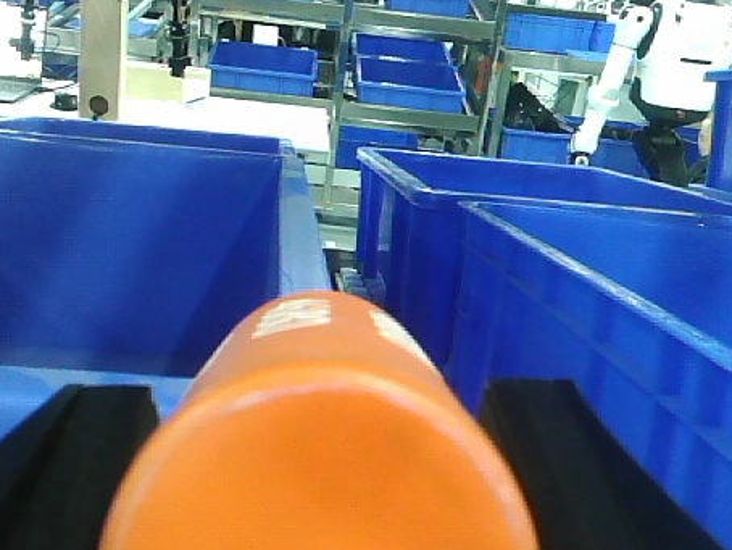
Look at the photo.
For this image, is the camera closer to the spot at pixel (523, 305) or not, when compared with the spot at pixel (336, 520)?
No
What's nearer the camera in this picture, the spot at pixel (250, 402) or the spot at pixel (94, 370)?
The spot at pixel (250, 402)
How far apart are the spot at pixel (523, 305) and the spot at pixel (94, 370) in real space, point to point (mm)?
Approximately 336 millimetres
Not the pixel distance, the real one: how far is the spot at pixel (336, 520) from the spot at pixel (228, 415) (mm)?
Approximately 16 millimetres
